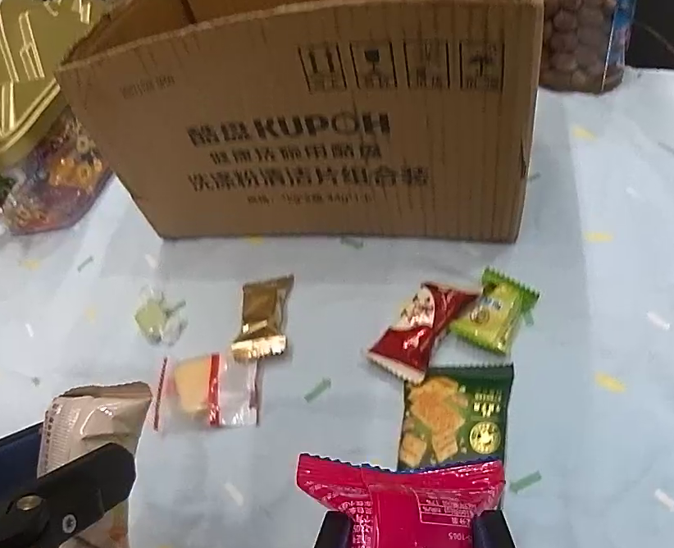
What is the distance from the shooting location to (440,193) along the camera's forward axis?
0.253 m

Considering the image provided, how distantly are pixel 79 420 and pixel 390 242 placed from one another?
0.201 meters

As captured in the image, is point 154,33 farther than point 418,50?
Yes

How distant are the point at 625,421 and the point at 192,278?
10.29 inches

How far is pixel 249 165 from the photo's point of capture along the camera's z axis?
263 millimetres

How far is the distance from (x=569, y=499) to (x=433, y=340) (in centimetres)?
9.9

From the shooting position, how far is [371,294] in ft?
0.905

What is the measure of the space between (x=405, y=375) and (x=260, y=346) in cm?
7.9

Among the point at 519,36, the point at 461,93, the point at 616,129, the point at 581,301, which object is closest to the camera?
the point at 519,36

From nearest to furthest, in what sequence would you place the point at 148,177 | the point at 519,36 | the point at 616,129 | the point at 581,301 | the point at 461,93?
the point at 519,36
the point at 461,93
the point at 581,301
the point at 148,177
the point at 616,129

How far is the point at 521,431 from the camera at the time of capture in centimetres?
21.3

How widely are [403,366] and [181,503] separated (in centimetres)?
13.2

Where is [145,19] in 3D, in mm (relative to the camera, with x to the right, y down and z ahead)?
(-130, -175, 291)

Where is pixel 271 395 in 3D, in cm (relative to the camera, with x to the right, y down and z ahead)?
(-3.4, 6.1, 25.4)

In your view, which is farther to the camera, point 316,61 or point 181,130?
point 181,130

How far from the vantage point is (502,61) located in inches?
7.12

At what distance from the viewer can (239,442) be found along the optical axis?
0.795 ft

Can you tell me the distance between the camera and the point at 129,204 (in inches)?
14.92

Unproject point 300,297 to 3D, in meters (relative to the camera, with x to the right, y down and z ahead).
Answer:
(-0.020, 0.013, 0.285)

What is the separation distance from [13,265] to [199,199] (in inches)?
8.83

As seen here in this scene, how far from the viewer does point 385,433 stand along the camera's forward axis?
0.228 metres

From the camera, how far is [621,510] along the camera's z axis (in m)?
0.179
